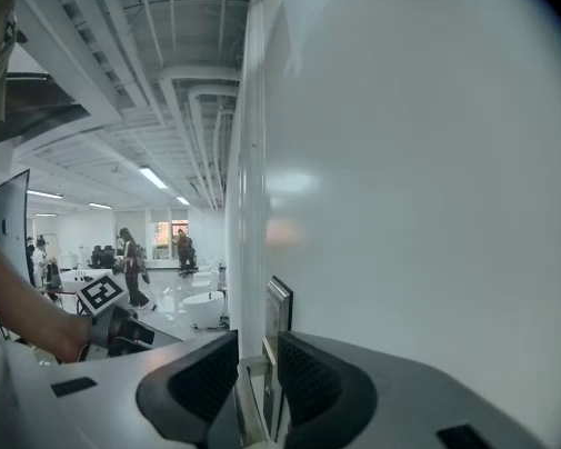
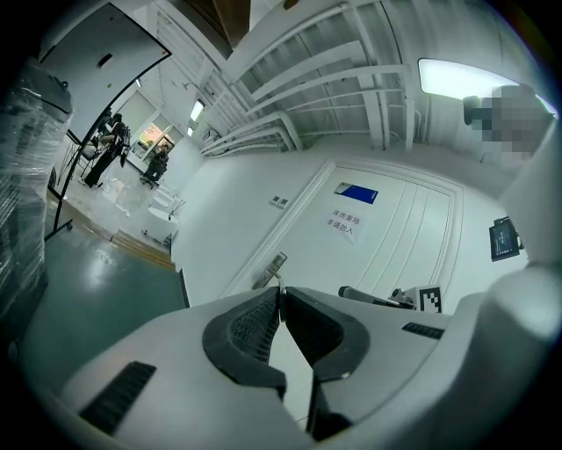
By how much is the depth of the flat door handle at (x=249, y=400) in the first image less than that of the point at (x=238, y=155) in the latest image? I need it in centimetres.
263
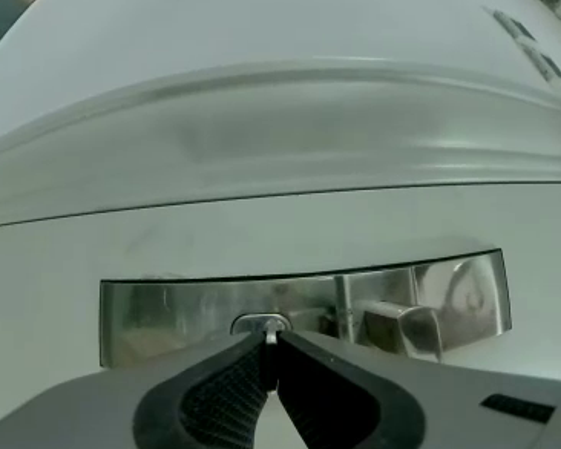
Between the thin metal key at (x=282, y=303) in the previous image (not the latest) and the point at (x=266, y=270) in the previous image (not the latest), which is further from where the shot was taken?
point at (x=266, y=270) in the previous image (not the latest)
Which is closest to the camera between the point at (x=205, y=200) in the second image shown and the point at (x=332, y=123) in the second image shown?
point at (x=332, y=123) in the second image shown
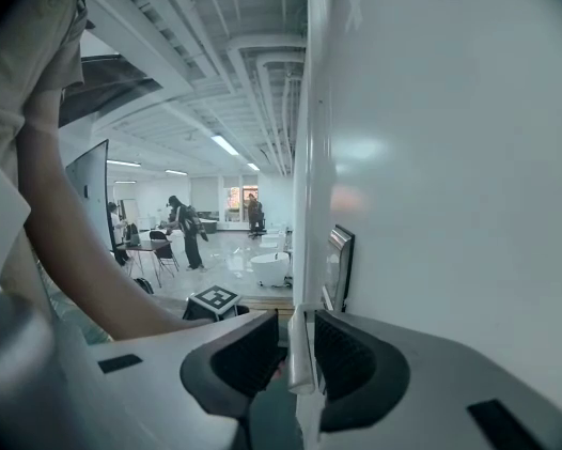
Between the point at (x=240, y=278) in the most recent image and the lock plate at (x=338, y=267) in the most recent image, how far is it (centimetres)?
306
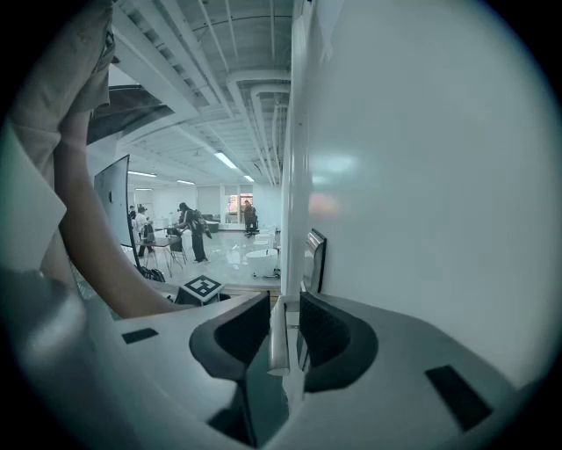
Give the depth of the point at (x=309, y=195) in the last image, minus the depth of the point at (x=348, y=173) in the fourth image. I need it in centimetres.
7
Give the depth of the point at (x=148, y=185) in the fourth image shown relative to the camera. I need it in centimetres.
386
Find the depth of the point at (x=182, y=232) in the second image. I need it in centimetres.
224
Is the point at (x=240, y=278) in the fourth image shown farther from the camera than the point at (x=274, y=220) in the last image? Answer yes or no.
No.
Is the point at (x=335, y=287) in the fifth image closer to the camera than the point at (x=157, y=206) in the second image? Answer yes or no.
Yes.
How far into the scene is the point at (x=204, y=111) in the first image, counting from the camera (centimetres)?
139
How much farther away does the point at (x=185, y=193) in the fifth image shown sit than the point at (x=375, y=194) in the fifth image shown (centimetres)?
364
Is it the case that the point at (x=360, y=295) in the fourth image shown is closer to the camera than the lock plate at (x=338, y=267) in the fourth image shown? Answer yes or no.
Yes.
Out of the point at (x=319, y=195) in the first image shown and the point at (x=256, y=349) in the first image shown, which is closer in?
point at (x=319, y=195) in the first image shown
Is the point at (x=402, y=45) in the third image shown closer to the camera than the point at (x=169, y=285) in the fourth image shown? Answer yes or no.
Yes.
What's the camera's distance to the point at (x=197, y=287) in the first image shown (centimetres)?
312
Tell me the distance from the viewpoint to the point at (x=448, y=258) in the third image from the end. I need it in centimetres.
15
